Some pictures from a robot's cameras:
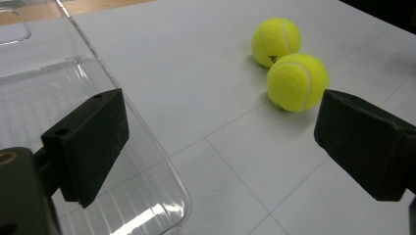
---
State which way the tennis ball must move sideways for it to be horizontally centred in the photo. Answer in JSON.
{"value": "left"}
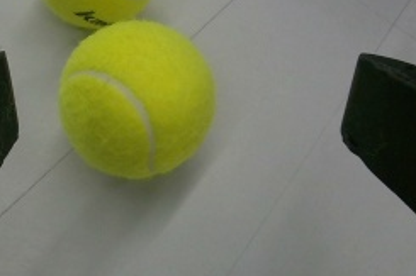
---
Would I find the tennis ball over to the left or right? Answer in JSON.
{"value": "left"}
